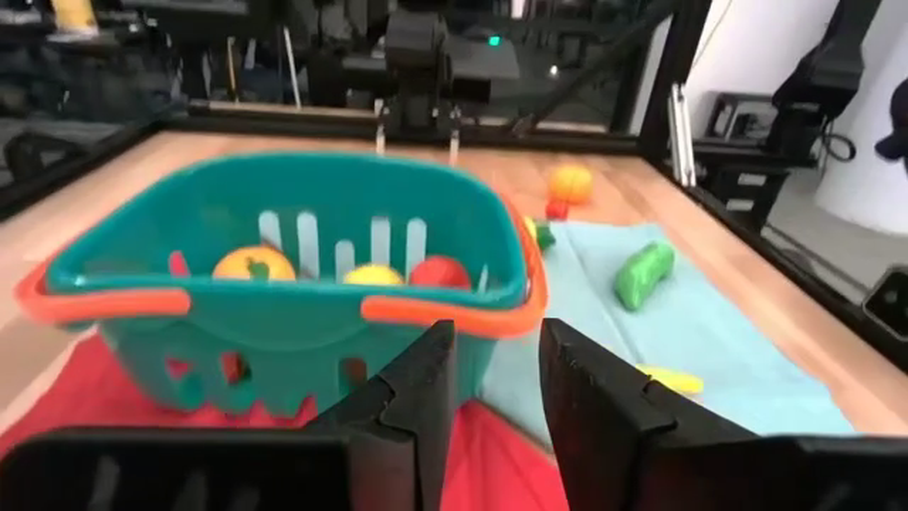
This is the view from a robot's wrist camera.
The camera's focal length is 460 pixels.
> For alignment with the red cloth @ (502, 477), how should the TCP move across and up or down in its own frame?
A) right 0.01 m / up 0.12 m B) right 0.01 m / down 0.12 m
B
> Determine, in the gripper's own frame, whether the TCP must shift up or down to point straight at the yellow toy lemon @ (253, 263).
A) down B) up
A
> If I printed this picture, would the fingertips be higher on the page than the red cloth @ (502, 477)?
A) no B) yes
B
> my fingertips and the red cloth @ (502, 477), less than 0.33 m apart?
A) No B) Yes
B
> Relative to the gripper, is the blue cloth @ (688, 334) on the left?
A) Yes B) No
B
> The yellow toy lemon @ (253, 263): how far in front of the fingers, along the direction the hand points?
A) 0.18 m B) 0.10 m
A
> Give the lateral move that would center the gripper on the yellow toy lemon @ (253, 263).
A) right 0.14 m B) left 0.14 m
B
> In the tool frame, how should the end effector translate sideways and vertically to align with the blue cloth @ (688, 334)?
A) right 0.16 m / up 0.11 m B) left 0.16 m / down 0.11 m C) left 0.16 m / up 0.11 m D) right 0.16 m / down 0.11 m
D
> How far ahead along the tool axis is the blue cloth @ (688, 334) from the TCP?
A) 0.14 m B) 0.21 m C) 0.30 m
B
